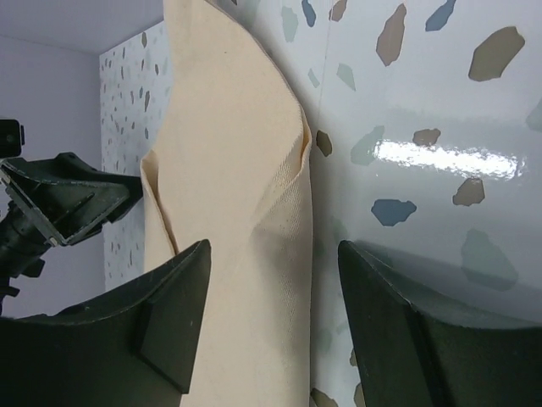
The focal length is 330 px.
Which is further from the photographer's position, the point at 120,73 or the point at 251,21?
the point at 120,73

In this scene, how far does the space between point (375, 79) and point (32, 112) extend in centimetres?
65.8

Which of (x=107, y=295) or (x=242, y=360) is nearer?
(x=107, y=295)

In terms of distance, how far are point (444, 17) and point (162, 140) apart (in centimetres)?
27.4

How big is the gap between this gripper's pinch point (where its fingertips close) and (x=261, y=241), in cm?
2.1

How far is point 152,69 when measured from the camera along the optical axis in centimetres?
35.0

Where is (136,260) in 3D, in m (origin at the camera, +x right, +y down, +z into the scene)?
(-0.194, 0.071, 0.456)

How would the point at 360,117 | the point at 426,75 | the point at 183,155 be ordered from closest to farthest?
the point at 426,75 → the point at 360,117 → the point at 183,155

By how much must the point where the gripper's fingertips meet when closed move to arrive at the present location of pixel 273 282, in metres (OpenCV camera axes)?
(-0.001, 0.019, 0.017)

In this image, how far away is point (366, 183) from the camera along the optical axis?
0.141 metres

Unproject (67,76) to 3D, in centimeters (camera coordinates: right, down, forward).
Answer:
(-38.0, -23.8, 59.5)

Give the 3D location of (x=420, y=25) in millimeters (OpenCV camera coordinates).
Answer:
(51, -66, 118)

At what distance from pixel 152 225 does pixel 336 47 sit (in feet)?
0.881

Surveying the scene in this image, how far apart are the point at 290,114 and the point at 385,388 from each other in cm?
12.6

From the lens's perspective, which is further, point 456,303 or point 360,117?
point 360,117

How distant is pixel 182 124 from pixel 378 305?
24.4 centimetres

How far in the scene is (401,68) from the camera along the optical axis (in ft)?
0.410

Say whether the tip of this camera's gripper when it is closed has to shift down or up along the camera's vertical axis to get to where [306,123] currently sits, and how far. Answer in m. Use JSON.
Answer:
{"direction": "up", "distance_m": 0.059}

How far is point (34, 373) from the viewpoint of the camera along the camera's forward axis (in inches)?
1.86

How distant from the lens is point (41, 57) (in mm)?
568

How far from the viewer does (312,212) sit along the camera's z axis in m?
0.168

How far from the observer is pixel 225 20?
0.609ft

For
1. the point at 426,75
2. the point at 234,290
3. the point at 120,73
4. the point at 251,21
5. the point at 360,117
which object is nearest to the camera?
the point at 426,75

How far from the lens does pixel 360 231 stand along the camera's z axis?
0.145 meters

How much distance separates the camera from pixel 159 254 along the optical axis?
339 millimetres

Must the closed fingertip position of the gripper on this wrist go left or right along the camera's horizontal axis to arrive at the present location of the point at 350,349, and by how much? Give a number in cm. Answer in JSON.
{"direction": "right", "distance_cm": 3.5}

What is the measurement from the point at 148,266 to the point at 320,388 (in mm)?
256
